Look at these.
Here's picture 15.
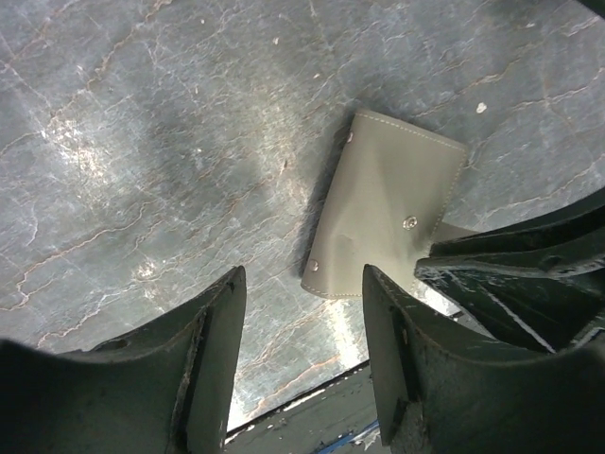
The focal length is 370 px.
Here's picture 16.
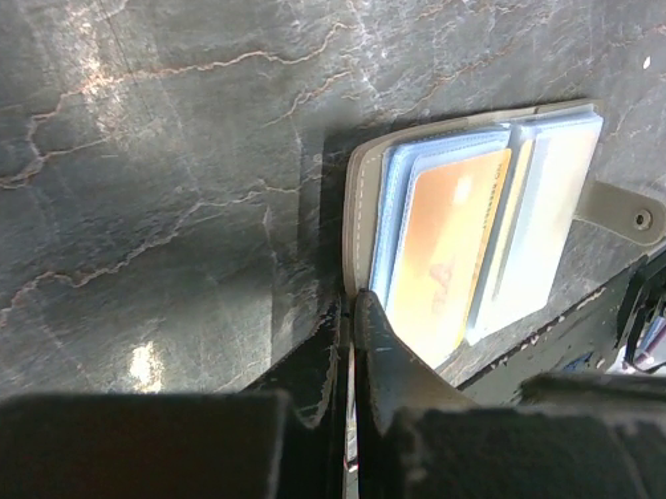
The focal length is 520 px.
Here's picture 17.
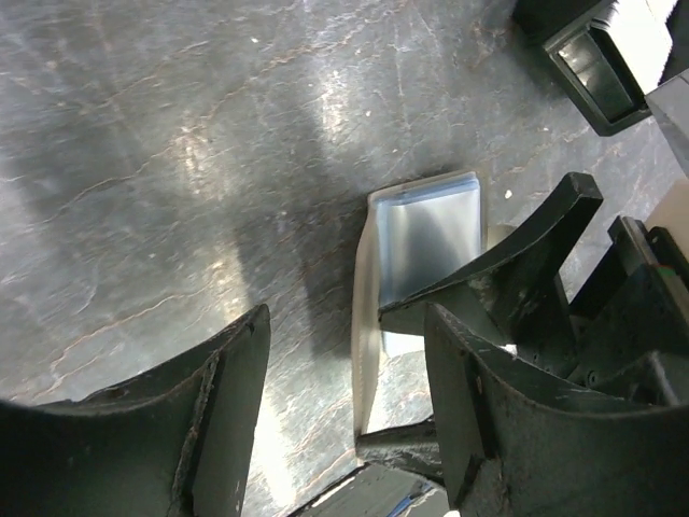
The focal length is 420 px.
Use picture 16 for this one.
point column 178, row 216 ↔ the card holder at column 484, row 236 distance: 0.118 m.
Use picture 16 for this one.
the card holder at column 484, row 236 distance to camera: 0.191 m.
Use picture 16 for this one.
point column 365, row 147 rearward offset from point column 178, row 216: 0.024 m.
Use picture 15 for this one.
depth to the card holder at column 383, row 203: 0.207 m.
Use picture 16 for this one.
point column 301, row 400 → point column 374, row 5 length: 0.097 m.
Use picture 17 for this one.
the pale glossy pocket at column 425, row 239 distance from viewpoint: 0.243 m.
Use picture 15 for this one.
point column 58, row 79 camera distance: 0.151 m.
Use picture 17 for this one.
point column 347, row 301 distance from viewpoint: 0.230 m.
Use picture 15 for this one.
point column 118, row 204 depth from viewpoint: 0.176 m.
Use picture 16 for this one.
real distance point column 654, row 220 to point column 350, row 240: 0.152 m.
